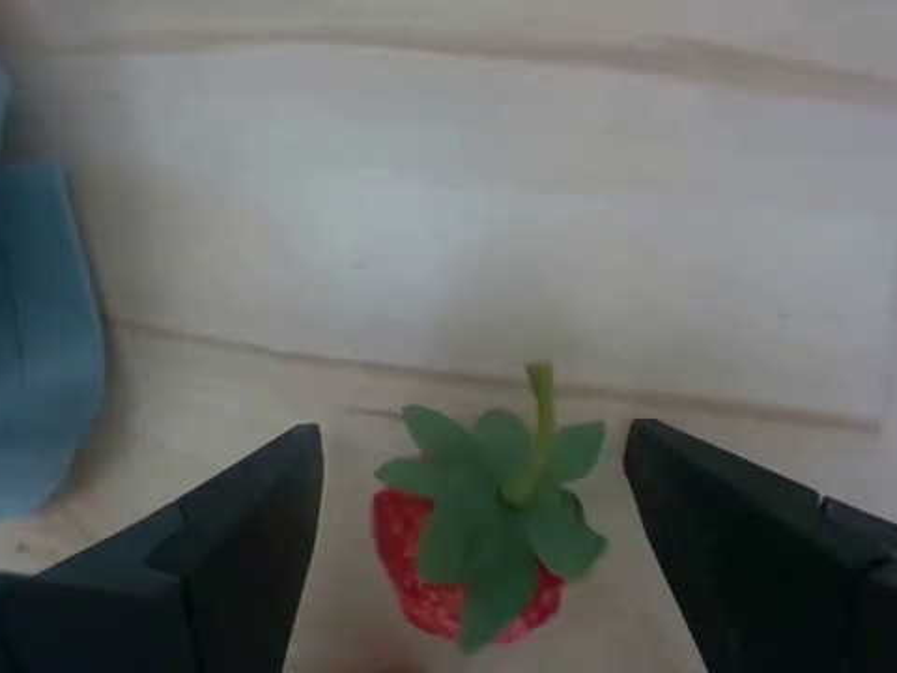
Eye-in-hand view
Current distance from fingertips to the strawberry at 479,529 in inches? The gap is 1.0 inches.
